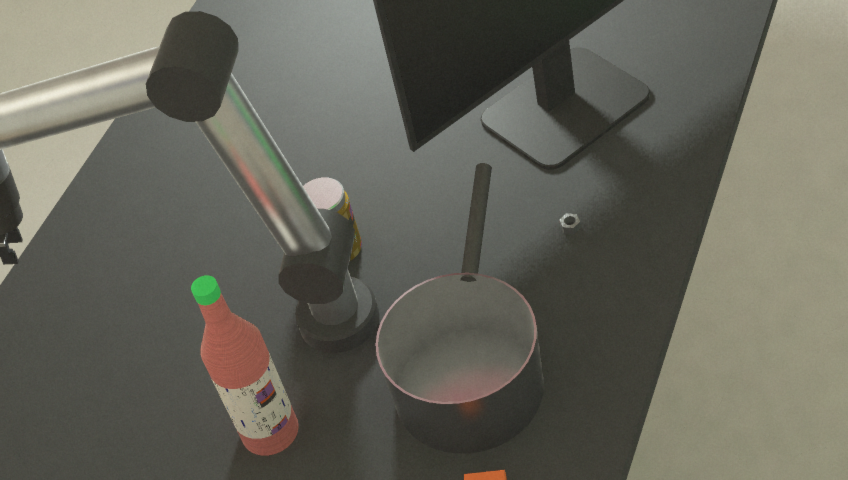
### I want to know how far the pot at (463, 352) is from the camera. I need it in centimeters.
181 centimeters.

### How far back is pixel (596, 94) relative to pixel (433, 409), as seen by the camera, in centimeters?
43 centimeters.

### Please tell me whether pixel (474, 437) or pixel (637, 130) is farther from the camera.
Pixel (637, 130).

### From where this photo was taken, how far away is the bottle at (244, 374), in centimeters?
163 centimeters.

